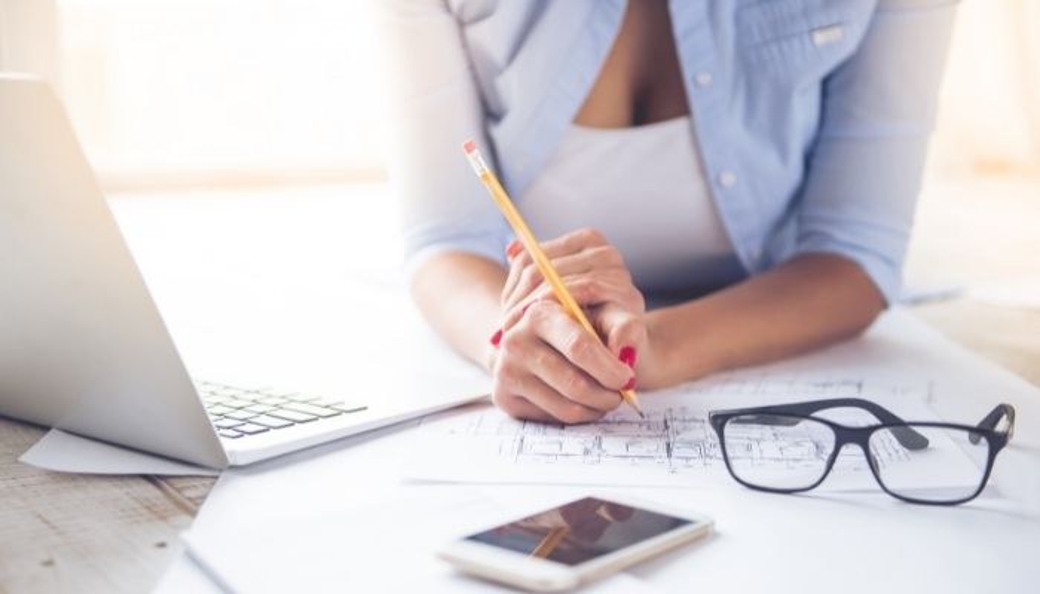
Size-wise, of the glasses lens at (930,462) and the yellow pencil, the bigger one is the yellow pencil.
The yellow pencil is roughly 0.7 centimeters across.
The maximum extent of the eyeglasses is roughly 13.2 centimeters.
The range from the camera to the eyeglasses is 87.5 centimeters.
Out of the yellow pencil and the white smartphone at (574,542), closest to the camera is the white smartphone.
